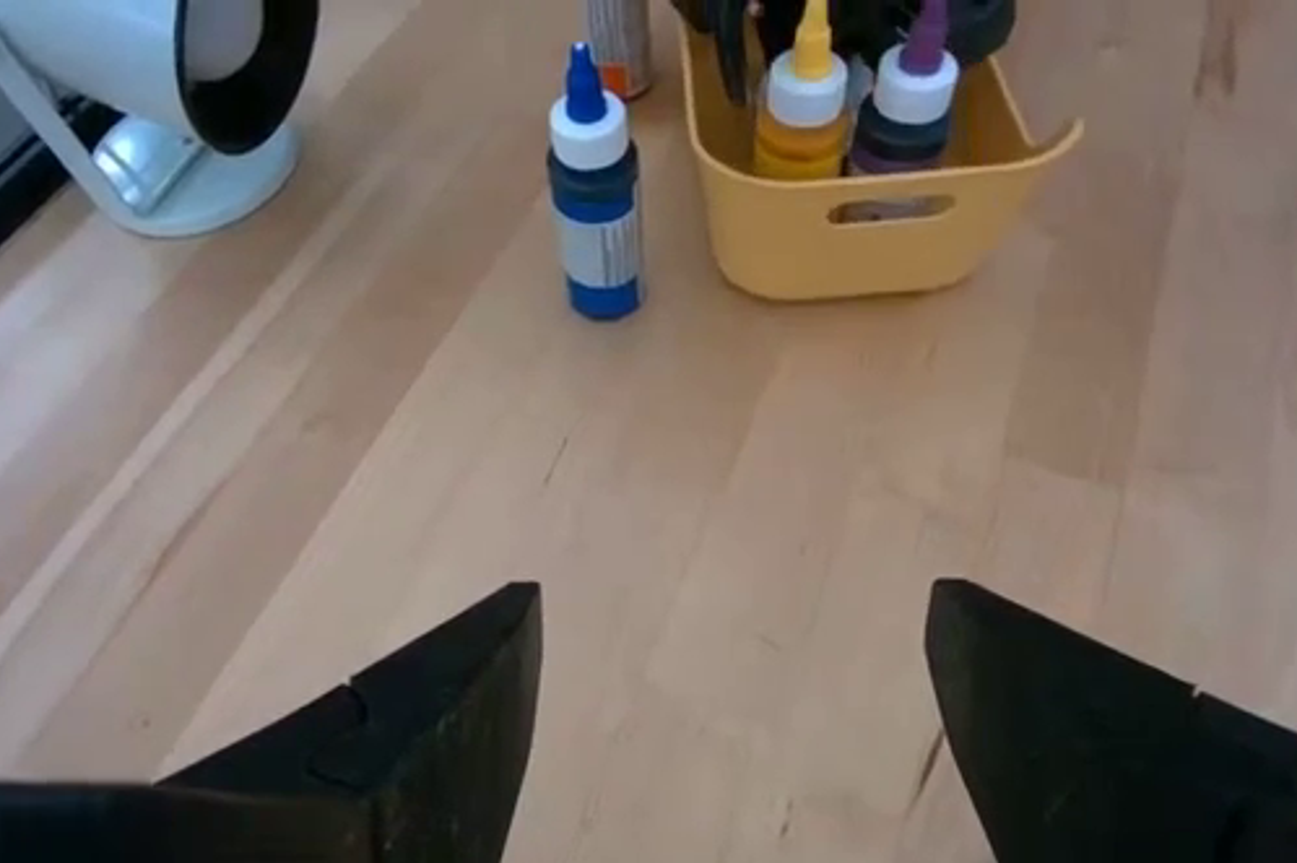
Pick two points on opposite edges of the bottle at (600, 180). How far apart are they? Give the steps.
Real size ~ 3.1 cm
Edges: (552, 182), (635, 179)
Size in the image = sqrt((635 - 552)**2 + (182 - 179)**2) = 83 px
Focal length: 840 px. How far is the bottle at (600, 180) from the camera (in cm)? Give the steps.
Depth = focal length * real size / size in the image = 840 * 3.1 / 83 = 31.4 cm
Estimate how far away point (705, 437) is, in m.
0.34
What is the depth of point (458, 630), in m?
0.09
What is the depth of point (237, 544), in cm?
32.5
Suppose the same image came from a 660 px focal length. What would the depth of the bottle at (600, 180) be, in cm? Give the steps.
Depth = focal length * real size / size in the image = 660 * 3.1 / 83 = 24.7 cm
